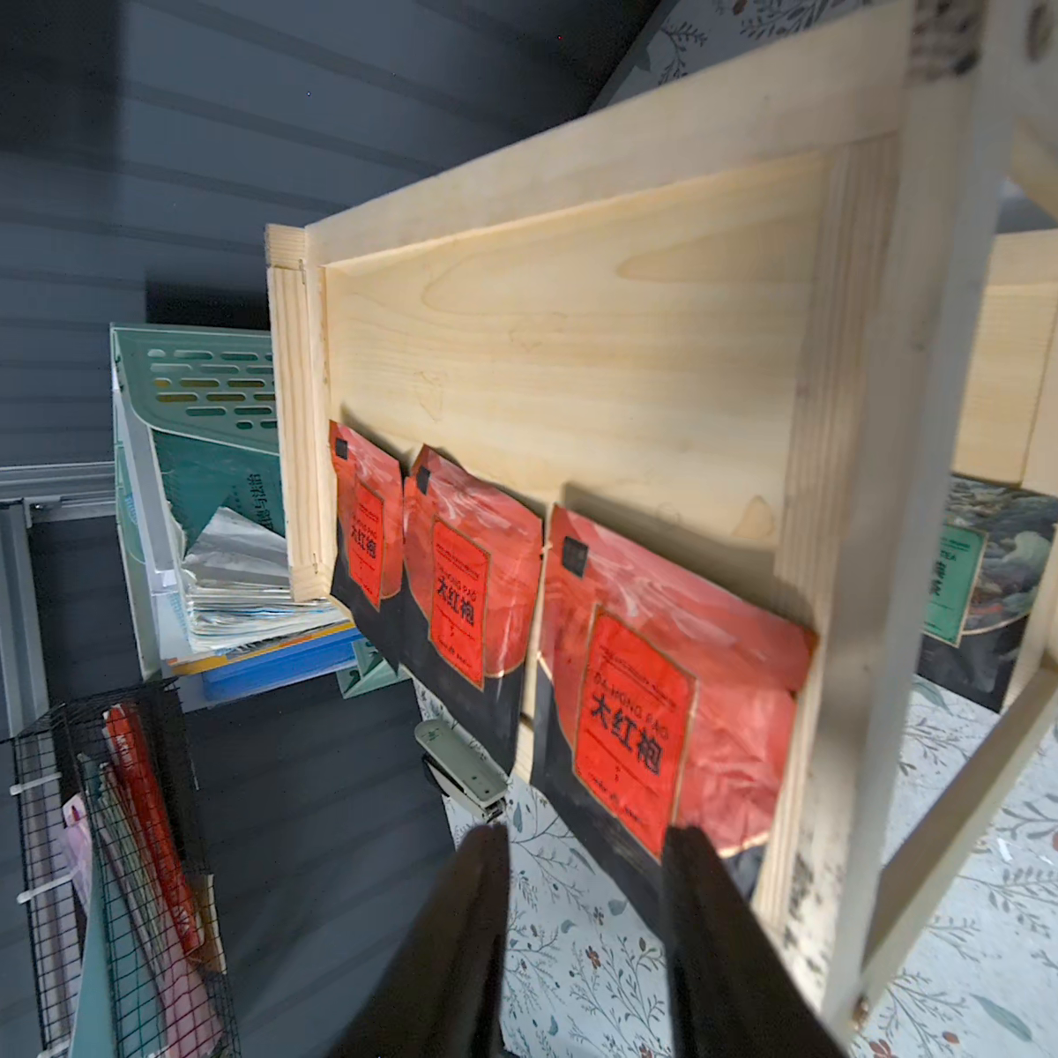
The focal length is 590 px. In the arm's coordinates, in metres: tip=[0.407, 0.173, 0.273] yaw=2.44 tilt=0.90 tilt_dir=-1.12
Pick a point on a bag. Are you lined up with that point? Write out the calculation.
Bag: at (671, 670)
Going straight down, the gripper lands at: (737, 768)
Error right in the picture ≈ -0.020 m
Error up in the picture ≈ 0.013 m
Picture right, in the arm's axes = (cos(yaw), sin(yaw)) = (cos(2.44), sin(2.44)) = (-0.764, 0.645)
Picture up, in the arm's axes = (-sin(yaw), cos(yaw)) = (-0.645, -0.764)
Move = error right · picture right + error up · picture up = -0.020 · (-0.764, 0.645) + 0.013 · (-0.645, -0.764) = (0.007, -0.023) m
New position = tip + move = (0.407, 0.173) + (0.007, -0.023) = (0.414, 0.150) m
Length of the move = √(0.007² + (-0.023)²) = 0.024 m
Lined up (within 0.02 m)? 0.024 ≥ 0.02, so no
